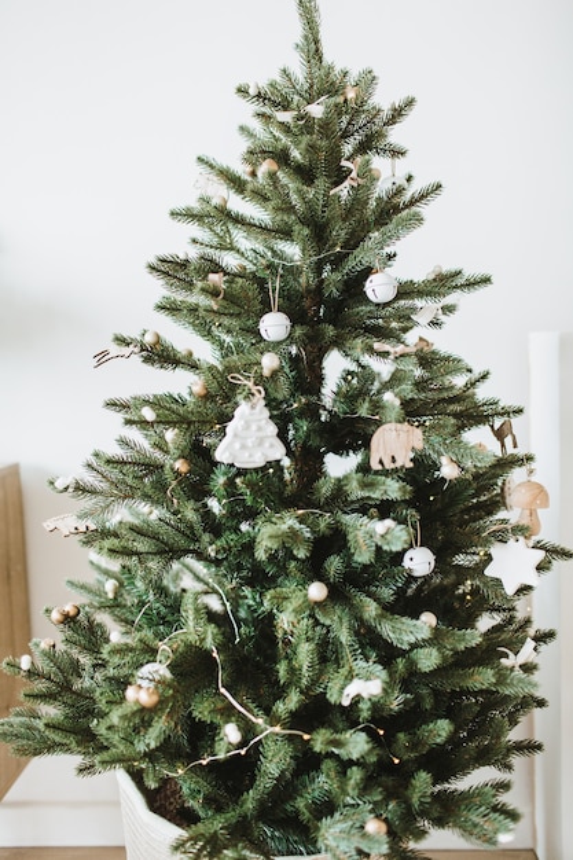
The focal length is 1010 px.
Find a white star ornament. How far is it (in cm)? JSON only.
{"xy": [514, 565], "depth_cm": 125.9}
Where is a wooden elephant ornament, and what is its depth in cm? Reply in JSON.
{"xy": [395, 445], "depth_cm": 115.2}
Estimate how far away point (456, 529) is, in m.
1.279
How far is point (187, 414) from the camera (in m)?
1.229
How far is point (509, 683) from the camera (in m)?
1.194
